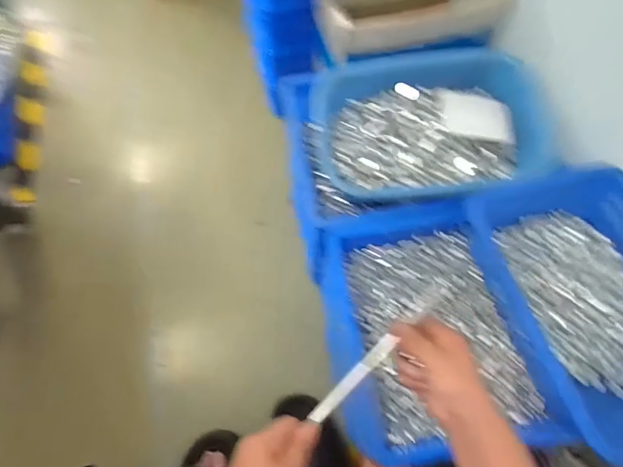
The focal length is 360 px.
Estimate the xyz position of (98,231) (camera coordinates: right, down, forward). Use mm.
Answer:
(-521, -4, 866)

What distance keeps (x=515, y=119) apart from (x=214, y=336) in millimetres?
794

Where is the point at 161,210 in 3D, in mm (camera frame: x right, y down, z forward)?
(-382, -58, 909)

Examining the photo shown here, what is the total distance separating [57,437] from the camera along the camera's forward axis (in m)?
0.72

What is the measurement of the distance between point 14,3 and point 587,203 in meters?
1.99

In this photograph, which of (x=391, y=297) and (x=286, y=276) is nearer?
(x=391, y=297)

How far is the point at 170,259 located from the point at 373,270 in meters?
0.57

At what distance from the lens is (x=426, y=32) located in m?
0.60

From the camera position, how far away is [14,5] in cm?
139.2

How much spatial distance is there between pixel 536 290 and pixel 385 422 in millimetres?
262

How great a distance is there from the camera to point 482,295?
1.787ft

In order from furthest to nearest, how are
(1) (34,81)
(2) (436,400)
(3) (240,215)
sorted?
(1) (34,81), (3) (240,215), (2) (436,400)

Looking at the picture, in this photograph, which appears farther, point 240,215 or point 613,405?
point 240,215

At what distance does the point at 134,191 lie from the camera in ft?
2.94

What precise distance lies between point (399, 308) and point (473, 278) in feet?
0.38

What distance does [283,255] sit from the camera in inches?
37.29

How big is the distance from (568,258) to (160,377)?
0.85 meters

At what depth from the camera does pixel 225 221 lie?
37.74 inches

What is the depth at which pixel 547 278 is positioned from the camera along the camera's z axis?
499mm

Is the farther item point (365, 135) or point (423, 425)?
point (365, 135)

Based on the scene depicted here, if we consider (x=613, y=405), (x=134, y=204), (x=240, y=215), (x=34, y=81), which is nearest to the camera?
(x=613, y=405)

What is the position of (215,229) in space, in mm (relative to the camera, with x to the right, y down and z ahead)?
(-255, -11, 951)

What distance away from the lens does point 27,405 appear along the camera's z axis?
27.74 inches
